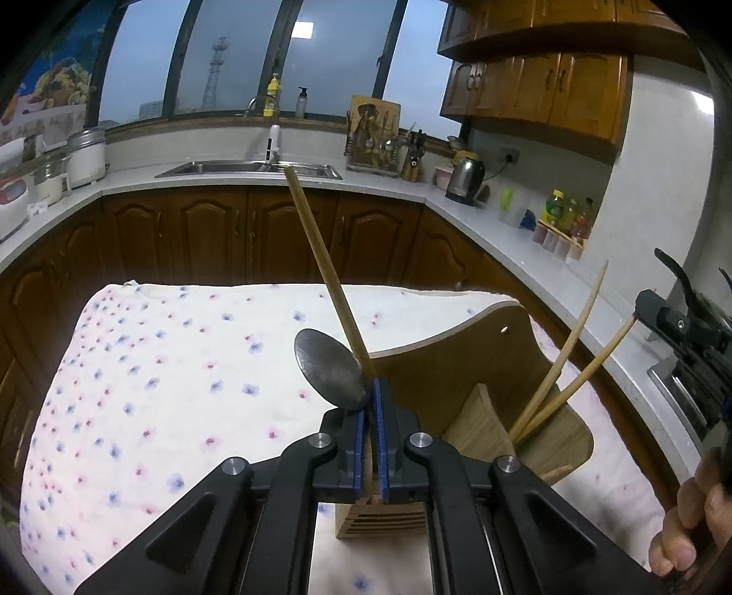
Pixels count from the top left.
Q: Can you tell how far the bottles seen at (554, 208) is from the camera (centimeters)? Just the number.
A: 97.8
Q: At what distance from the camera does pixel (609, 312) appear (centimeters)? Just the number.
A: 54.8
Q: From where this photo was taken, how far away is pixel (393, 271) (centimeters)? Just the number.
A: 130.6
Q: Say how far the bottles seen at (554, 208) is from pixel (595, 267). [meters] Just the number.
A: 0.443
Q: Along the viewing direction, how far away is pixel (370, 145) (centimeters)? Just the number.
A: 127.3
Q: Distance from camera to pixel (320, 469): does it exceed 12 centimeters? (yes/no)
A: no
